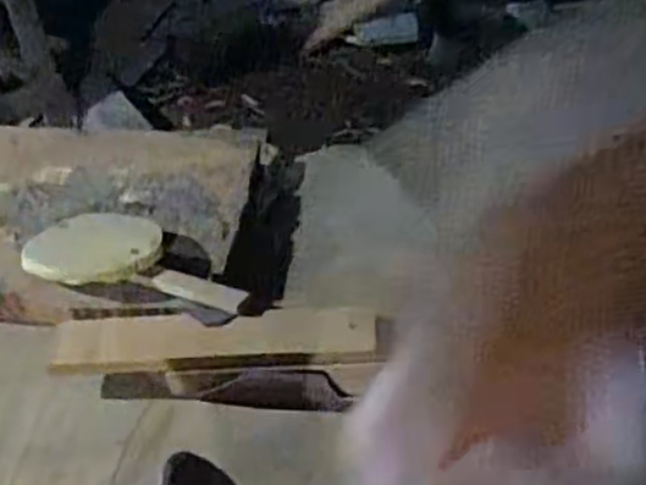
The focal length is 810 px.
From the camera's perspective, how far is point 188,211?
0.657 metres

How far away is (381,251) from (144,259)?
18.4 centimetres

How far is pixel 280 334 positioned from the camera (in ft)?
1.718

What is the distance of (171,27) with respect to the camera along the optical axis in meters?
2.767

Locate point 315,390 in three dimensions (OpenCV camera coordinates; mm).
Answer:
(-5, 95, 515)

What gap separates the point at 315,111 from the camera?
8.425 ft

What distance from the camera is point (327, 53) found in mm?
2555

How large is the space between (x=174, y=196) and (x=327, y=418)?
0.841 feet

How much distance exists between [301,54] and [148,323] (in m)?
2.141

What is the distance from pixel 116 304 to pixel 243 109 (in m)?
1.971

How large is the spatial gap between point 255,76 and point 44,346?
2028 mm

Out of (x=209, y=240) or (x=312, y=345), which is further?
(x=209, y=240)

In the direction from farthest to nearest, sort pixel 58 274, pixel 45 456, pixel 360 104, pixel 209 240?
1. pixel 360 104
2. pixel 209 240
3. pixel 58 274
4. pixel 45 456

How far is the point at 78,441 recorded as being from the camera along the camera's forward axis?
502 millimetres

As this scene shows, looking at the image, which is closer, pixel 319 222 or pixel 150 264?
pixel 150 264

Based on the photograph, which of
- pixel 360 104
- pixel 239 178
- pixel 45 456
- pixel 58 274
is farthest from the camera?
pixel 360 104

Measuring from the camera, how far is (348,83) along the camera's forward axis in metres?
2.625

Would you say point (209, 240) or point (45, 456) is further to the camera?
point (209, 240)

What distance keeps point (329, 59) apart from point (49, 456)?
7.179 feet

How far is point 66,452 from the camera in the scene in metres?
0.496

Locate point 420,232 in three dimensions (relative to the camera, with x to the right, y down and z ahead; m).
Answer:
(0.077, -0.007, 0.658)

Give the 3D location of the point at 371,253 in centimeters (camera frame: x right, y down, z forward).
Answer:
(3.7, 0.9, 63.5)

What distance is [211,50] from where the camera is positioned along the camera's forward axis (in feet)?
8.414
